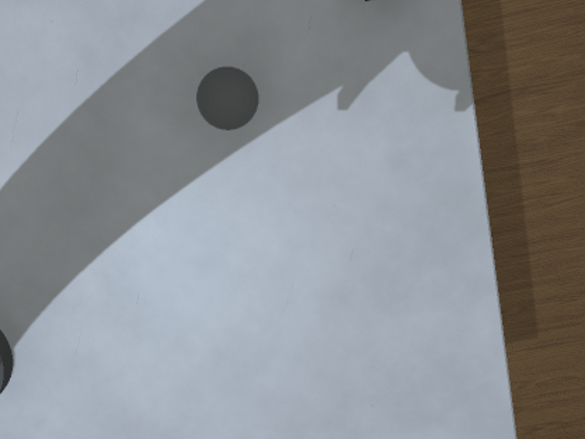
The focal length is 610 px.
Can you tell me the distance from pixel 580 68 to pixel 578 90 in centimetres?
4.5

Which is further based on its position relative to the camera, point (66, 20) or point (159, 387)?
point (159, 387)

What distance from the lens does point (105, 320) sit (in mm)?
477

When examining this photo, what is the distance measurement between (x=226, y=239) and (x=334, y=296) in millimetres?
96

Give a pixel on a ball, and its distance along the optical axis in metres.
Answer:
[227,98], 0.399 metres

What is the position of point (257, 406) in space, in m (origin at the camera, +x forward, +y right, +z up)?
(0.494, -0.029, -0.153)

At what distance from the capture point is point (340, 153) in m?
0.451

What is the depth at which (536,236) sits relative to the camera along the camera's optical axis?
4.452 ft

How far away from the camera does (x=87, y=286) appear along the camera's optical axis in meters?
0.471

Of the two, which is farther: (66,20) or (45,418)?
(45,418)

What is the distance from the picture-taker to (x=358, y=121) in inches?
17.55

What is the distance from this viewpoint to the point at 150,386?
0.490m

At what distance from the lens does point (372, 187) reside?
0.456m

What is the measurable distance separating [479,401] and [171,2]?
388mm

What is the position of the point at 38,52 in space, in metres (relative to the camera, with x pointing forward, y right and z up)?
(0.432, -0.181, 0.119)

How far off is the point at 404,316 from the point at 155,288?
19.7 centimetres

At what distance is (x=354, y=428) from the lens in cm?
50.0
